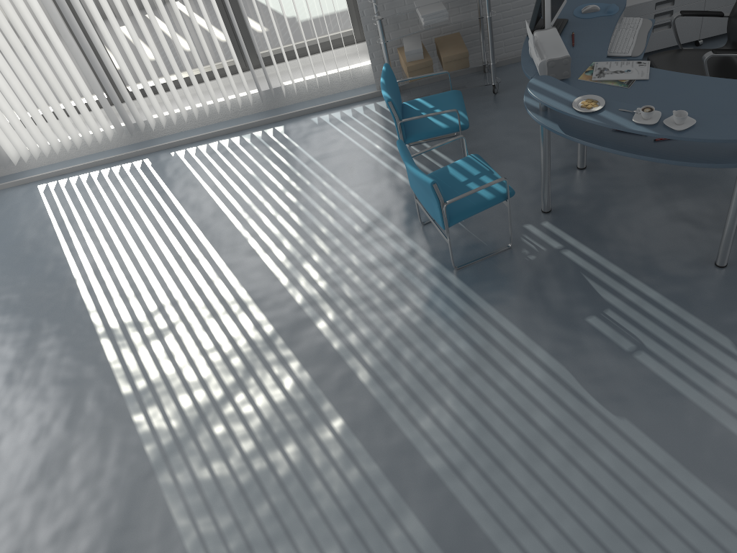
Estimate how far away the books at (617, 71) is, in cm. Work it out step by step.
Edges: (593, 71), (649, 69)
Actual size ≈ 32.4 cm
Size in the image = sqrt((649 - 593)^2 + (71 - 69)^2) = 56 px
Focal length ≈ 640 px
Depth = focal length * actual size / size in the image = 640 * 32.4 / 56 = 370.3 cm
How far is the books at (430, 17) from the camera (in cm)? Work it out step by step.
Edges: (419, 18), (447, 11)
Actual size ≈ 22.4 cm
Size in the image = sqrt((447 - 419)^2 + (18 - 11)^2) = 29 px
Depth = focal length * actual size / size in the image = 640 * 22.4 / 29 = 494.3 cm
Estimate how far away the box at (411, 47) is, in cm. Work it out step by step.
Edges: (410, 34), (415, 60)
Actual size ≈ 20.4 cm
Size in the image = sqrt((415 - 410)^2 + (60 - 34)^2) = 26 px
Depth = focal length * actual size / size in the image = 640 * 20.4 / 26 = 502.2 cm
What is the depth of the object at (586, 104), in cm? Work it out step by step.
Edges: (572, 103), (605, 103)
Actual size ≈ 16.8 cm
Size in the image = 605 - 572 = 33 px
Depth = focal length * actual size / size in the image = 640 * 16.8 / 33 = 325.8 cm
